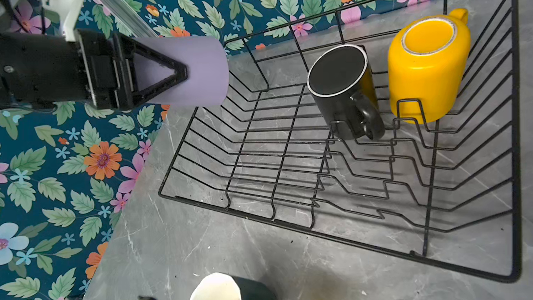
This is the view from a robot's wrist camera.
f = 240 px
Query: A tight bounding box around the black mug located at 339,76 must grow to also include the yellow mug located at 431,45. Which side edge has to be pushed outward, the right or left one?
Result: right
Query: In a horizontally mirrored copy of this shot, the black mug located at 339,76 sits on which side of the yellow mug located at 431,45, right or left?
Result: right
